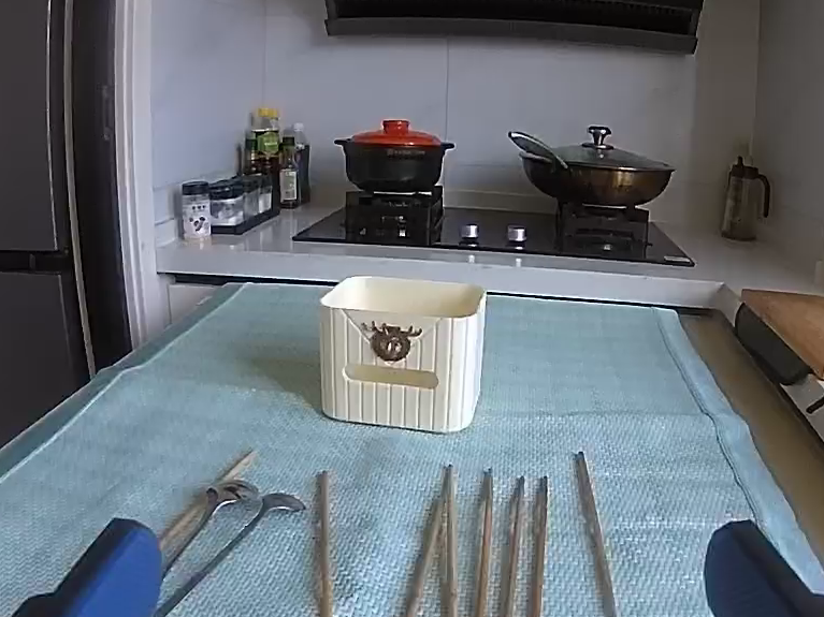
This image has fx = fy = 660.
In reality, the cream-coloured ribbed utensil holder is 165 mm wide.
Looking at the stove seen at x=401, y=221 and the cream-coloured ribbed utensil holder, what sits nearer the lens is the cream-coloured ribbed utensil holder.
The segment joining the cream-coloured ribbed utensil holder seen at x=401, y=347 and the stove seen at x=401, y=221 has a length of 735 mm.
